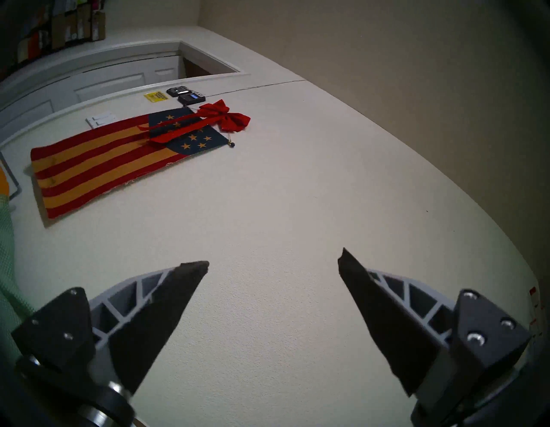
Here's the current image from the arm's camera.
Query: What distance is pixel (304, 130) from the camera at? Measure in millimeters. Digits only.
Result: 1196
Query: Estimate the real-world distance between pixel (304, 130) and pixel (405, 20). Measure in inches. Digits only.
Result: 44.2
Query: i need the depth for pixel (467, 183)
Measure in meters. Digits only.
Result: 1.413
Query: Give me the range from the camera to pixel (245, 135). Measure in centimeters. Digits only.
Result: 99.8
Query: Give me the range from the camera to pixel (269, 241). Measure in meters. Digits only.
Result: 0.672
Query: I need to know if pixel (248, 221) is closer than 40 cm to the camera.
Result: no
